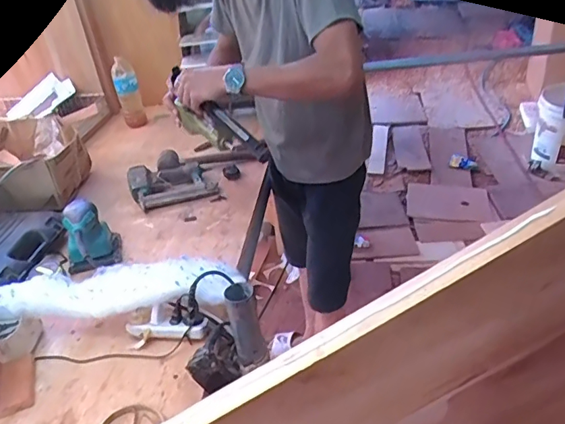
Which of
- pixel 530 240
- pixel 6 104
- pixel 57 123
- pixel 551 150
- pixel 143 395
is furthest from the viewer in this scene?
pixel 551 150

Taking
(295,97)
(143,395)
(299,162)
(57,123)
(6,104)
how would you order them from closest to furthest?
(143,395)
(295,97)
(299,162)
(57,123)
(6,104)

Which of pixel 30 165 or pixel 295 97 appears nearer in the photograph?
pixel 295 97

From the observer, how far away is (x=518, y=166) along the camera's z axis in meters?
2.515

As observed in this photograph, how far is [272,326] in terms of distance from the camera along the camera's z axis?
2086 millimetres

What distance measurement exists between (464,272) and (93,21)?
71.21 inches

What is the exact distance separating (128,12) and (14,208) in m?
0.886

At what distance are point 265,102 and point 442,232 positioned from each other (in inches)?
54.01

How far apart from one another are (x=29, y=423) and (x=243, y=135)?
0.592m

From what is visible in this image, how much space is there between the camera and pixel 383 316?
0.994 ft

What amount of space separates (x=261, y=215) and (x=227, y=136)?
10.89 inches

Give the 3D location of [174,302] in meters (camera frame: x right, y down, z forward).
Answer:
(-0.194, 0.162, 0.881)

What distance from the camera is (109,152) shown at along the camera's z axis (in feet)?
5.173

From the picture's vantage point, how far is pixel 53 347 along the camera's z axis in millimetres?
906

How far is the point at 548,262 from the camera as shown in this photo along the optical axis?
30.7 centimetres

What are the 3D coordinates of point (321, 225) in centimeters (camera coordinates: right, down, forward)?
(9.9, 3.4, 126.0)

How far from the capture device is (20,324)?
2.899 feet

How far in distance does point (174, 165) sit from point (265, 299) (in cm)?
76.8

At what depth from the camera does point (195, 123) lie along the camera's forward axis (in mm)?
1097

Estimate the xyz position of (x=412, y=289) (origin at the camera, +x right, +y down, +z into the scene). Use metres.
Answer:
(0.081, 0.049, 0.308)

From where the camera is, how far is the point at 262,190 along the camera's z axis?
1.335 meters

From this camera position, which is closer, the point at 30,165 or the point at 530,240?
the point at 530,240

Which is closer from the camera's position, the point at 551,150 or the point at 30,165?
the point at 30,165
